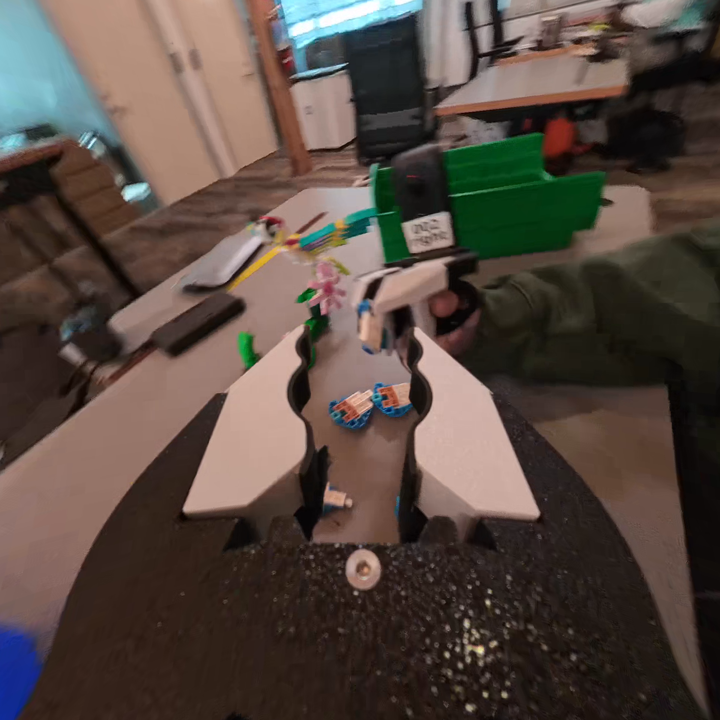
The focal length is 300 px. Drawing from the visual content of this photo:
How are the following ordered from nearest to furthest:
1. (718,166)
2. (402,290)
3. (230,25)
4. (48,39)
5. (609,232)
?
(402,290), (609,232), (718,166), (48,39), (230,25)

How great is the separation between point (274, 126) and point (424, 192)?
5584 mm

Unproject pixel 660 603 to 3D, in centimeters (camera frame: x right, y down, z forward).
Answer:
(17.5, 14.2, 17.6)

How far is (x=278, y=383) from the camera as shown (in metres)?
0.097

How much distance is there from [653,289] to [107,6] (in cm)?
473.8

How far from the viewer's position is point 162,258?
247.0cm

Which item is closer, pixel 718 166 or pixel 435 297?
pixel 435 297

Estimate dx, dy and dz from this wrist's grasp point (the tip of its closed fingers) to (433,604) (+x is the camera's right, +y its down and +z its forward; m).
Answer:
(0.011, 0.052, -0.106)

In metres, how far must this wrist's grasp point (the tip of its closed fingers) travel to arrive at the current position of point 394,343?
0.090

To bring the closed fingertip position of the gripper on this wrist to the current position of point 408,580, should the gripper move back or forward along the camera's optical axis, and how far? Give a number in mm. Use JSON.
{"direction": "back", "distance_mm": 104}

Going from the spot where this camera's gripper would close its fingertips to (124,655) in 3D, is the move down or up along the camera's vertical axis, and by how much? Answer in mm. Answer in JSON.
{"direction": "down", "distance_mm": 55}

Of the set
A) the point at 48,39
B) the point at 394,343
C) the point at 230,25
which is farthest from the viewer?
the point at 230,25

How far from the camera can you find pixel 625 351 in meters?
0.265

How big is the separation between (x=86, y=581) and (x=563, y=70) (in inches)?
96.40

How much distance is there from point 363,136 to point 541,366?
229.2 cm

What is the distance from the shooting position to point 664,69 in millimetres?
2016

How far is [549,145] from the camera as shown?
7.972ft

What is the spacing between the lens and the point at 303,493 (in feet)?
0.234

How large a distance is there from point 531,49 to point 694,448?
3139 millimetres

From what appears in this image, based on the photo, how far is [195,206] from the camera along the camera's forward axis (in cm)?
337.3

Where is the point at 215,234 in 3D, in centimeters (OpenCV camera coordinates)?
(-126.2, -109.5, 264.5)

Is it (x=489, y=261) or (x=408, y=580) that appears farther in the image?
(x=489, y=261)

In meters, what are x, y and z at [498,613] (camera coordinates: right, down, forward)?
(0.021, 0.038, 0.045)

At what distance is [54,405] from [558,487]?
0.559 m

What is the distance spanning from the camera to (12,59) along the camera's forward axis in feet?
7.950

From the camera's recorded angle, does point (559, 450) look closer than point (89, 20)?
Yes

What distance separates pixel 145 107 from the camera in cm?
315.8
